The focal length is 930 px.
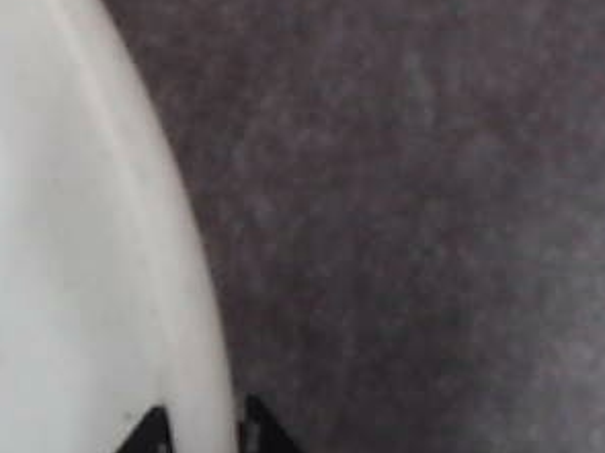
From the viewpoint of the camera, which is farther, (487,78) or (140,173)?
(487,78)

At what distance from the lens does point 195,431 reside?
93 mm

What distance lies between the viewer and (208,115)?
12.9 centimetres

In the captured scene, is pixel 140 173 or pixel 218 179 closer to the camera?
pixel 140 173

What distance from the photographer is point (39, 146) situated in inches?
4.83

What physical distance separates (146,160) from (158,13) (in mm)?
47

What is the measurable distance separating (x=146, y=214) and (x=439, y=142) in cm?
4.9

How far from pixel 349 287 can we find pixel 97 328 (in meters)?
0.035

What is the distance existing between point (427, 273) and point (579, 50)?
0.034 metres

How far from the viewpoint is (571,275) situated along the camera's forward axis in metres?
0.123

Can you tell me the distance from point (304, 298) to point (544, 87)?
0.042 m

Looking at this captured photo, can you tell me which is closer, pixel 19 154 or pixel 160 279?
pixel 160 279

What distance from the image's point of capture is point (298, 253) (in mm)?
131

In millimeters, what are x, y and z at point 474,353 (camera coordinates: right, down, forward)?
(23, 17, 128)

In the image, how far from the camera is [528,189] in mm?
121

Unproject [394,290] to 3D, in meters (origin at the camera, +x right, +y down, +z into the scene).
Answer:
(0.012, 0.009, 0.128)

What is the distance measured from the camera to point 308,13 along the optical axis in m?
0.122

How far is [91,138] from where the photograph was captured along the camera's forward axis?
0.118m

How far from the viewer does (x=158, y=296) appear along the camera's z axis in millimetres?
89

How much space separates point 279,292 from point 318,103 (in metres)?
0.028

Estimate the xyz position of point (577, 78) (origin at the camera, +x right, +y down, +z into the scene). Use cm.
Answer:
(3.3, -1.8, 11.7)
